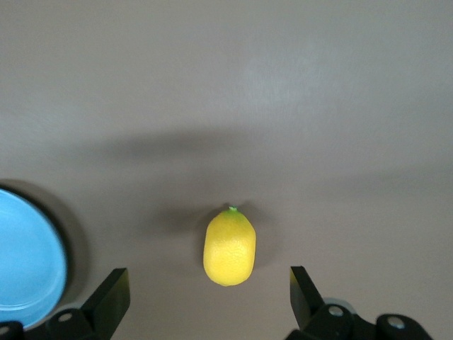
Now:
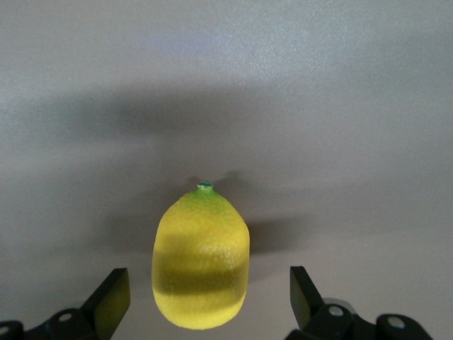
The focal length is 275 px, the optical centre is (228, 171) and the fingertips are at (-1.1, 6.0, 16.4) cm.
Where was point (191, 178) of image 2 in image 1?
[225, 203]
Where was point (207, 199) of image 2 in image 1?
[234, 214]
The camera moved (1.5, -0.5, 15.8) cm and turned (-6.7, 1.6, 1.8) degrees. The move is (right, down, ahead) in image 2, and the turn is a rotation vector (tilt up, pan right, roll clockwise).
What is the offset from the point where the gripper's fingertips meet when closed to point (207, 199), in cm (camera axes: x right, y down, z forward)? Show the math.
Match in image 1: (234, 214)
Lens distortion: small, but the shift is too small to rely on once the turn is undone
Estimated depth ~ 16.5 cm
Right of the camera = (x - centre x) * depth / focal length = (207 - 228) * 16.5 / 275 = -1.3 cm
Down from the camera = (y - centre y) * depth / focal length = (199 - 171) * 16.5 / 275 = 1.7 cm
From the fingertips = (right, down, depth) - fingertips = (-1.3, 1.7, 16.5) - (-1.1, 6.0, 16.4) = (-0.2, -4.3, 0.1) cm
Between the fingers? no
